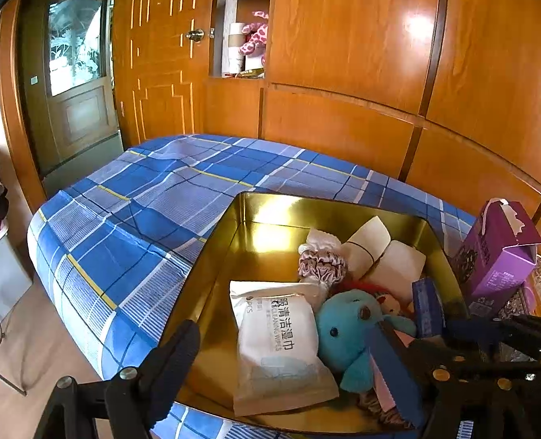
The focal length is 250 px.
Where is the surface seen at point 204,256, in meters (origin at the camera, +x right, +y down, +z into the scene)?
(-0.068, 0.037, 0.247)

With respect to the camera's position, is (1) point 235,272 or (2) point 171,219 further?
(2) point 171,219

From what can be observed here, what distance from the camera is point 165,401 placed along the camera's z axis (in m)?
0.062

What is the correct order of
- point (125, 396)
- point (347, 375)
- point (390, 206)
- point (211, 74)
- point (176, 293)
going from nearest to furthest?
point (125, 396) → point (347, 375) → point (176, 293) → point (390, 206) → point (211, 74)

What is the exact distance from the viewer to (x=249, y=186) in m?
0.452

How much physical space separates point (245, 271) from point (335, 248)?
0.109 metres

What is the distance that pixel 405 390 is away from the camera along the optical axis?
0.059 meters

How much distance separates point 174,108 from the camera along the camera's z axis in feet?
4.072

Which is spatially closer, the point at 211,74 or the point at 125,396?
the point at 125,396

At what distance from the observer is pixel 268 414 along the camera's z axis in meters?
0.158

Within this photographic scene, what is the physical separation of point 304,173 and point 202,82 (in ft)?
3.093

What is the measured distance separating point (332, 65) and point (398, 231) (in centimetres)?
40.1

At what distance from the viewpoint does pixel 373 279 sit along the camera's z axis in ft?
0.857

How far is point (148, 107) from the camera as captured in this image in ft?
4.344

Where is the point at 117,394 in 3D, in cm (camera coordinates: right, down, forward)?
(-5.0, 5.2, 5.2)

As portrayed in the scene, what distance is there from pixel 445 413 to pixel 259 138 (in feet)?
2.319

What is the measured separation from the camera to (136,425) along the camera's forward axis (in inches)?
1.65

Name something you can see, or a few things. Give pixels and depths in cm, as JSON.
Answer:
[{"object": "gold tray", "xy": [246, 231], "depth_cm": 34.9}, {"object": "plaid bed", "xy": [133, 223], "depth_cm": 35.2}, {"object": "wipes pack", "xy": [282, 336], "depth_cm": 18.1}]
